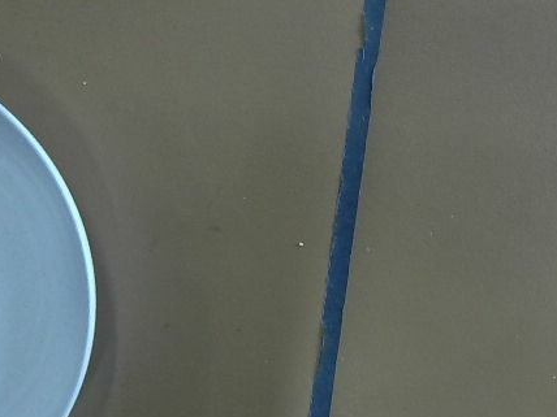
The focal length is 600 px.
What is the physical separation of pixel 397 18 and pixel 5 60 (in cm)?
19.1

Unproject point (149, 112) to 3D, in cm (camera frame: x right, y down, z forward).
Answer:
(-6.2, -4.6, 30.0)

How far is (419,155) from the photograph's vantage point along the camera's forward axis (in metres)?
0.28

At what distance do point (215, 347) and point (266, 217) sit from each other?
2.74 inches

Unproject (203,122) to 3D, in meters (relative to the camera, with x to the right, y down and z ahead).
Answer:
(-0.036, -0.041, 0.297)

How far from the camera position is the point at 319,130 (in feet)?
0.95

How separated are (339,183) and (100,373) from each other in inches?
6.04

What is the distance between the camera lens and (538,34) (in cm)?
27.3

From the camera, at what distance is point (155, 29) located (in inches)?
11.75

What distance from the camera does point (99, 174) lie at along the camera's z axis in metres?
0.30

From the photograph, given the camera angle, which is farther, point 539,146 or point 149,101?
point 149,101

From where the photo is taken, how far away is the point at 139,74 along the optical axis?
30.0 centimetres

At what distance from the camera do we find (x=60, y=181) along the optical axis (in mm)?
287

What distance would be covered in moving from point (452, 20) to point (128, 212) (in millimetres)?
180

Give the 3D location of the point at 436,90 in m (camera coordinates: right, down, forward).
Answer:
(0.074, -0.056, 0.280)

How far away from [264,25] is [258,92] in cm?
3.2

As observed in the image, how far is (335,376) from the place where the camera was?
29.1cm

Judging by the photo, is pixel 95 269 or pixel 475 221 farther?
pixel 95 269

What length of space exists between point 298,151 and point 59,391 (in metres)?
0.16

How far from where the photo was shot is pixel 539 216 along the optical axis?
27.5 cm

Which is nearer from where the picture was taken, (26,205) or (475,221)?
(475,221)
